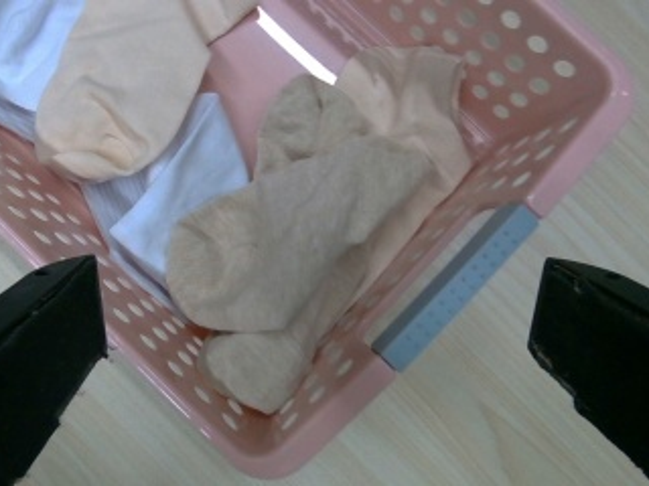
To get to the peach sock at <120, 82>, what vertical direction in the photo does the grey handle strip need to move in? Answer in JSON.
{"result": "up"}
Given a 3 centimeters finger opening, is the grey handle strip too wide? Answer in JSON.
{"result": false}
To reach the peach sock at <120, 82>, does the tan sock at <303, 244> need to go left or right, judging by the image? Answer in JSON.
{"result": "left"}
